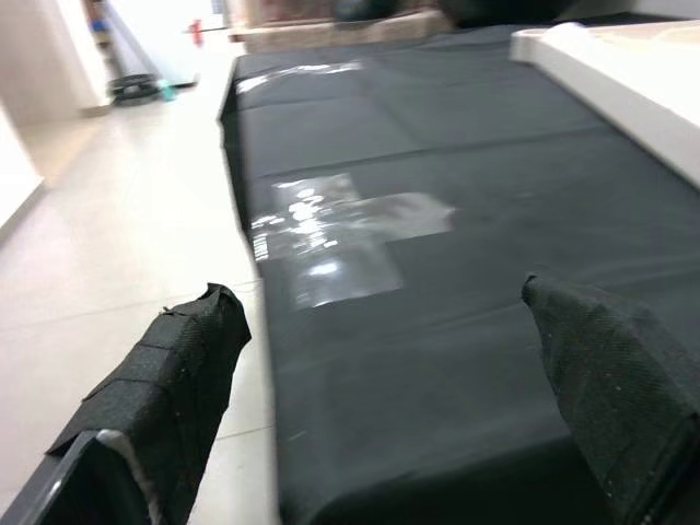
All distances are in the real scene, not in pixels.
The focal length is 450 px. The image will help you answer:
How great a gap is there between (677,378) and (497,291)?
18.3 cm

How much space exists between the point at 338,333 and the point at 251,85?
1.678ft

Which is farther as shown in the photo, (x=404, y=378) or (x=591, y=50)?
(x=591, y=50)

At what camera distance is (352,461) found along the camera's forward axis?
168mm

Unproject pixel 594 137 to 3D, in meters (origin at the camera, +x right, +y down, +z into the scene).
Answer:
(0.215, -0.114, 0.407)

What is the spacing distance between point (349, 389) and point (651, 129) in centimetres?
36.1

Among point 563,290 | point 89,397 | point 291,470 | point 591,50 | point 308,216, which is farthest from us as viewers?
point 591,50

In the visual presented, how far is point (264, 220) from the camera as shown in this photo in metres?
0.321

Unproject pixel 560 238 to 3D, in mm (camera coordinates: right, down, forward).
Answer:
(126, -15, 279)

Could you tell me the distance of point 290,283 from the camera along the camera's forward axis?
0.259 m

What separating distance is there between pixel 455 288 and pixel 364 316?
0.054 meters

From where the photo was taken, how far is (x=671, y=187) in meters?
0.323

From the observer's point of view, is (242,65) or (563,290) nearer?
(563,290)

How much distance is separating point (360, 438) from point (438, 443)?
0.030 m

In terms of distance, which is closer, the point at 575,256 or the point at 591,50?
the point at 575,256

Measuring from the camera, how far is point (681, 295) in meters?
0.229

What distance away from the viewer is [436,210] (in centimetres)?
31.7

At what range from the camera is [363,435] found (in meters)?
0.176

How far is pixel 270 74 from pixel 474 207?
48.4cm

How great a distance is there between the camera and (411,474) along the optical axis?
16.4cm

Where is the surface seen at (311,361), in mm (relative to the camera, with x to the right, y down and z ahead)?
(-21, 45, 210)

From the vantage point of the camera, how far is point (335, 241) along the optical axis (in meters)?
0.293

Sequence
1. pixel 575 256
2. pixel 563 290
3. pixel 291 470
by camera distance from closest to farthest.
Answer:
pixel 563 290
pixel 291 470
pixel 575 256
